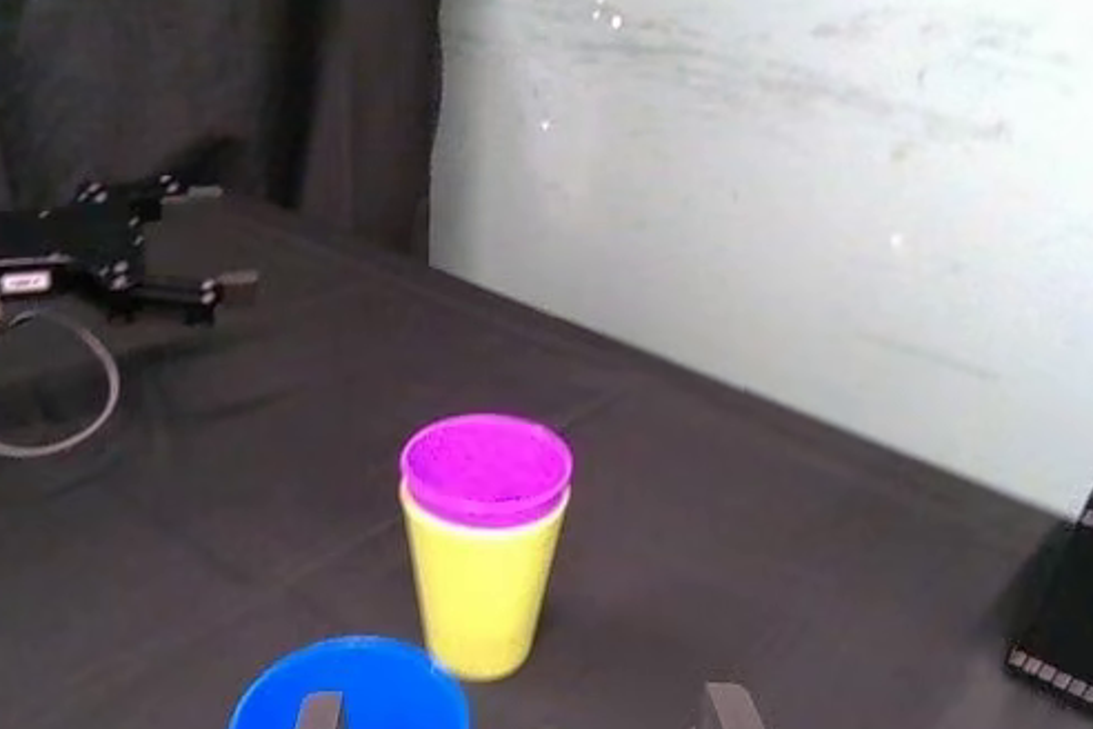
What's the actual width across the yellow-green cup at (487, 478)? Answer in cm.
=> Close to 5.4 cm.
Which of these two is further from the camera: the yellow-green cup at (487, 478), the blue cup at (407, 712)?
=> The yellow-green cup is the more distant one.
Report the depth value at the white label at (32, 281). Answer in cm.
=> 42.6 cm, roughly.
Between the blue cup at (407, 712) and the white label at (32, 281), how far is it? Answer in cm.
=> Best guess: 29.8 cm.
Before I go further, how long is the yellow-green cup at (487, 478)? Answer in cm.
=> I make the yellow-green cup at (487, 478) about 10.8 cm.
